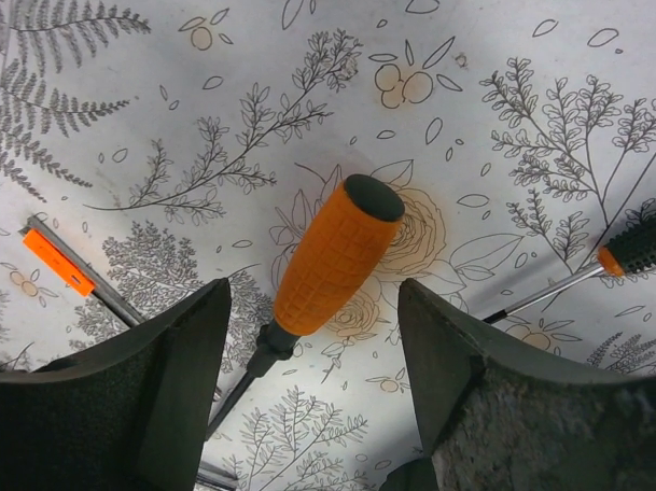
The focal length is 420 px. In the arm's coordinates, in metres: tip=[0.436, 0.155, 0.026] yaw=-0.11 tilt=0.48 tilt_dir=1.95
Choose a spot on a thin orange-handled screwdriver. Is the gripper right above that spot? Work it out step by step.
Thin orange-handled screwdriver: at (628, 253)
Spot straight below the gripper: (313, 290)
Offset right in the picture ≈ 0.096 m
Offset up in the picture ≈ 0.021 m
Picture right, in the arm's axes = (cos(yaw), sin(yaw)) = (cos(-0.11), sin(-0.11)) = (0.994, -0.110)
Picture up, in the arm's axes = (-sin(yaw), cos(yaw)) = (0.110, 0.994)
Move = offset right × picture right + offset up × picture up = 0.096 × (0.994, -0.110) + 0.021 × (0.110, 0.994) = (0.098, 0.010) m
New position = tip + move = (0.436, 0.155) + (0.098, 0.010) = (0.534, 0.165) m
Length of the move = √(0.098² + 0.010²) = 0.099 m
Lined up (within 0.02 m)? 0.099 ≥ 0.02, so no
